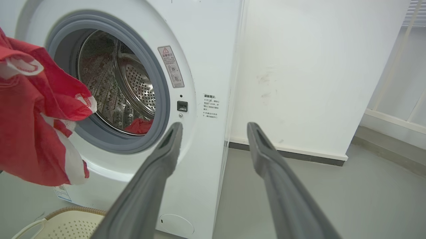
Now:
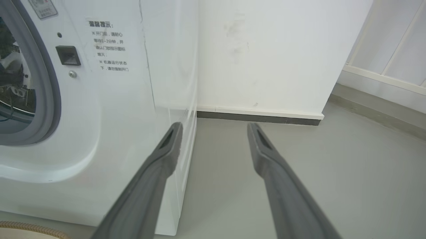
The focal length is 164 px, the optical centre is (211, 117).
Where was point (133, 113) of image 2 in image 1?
[212, 140]
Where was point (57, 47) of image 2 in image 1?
[177, 101]
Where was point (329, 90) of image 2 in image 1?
[352, 132]
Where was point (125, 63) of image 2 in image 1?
[216, 114]
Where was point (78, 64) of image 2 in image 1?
[186, 111]
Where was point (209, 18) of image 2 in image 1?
[246, 70]
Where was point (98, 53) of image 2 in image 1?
[204, 109]
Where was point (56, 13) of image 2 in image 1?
[183, 86]
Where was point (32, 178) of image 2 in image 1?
[120, 178]
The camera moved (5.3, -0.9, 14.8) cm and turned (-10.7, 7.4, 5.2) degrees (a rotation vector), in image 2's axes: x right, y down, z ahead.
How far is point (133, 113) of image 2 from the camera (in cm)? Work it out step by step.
Match in image 1: (212, 140)
Lens distortion: small
Without the rotation = (212, 140) rotated by (10.7, -7.4, -5.2) degrees = (191, 110)
Disparity in x = 191 − 133 = 58 px
Pixels from centre = 191 − 211 = -20 px
Depth = (focal length × move right − pixels from centre × move ahead) / disparity = (164 × 5.3 − (-20) × 14.8) / 58 = (869.2 − (-296)) / 58 = 1165.2 / 58 = 20.1 cm
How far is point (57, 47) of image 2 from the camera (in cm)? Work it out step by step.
Match in image 1: (177, 101)
Lens distortion: too large to triangulate
Estimated depth ≈ 17.6 cm
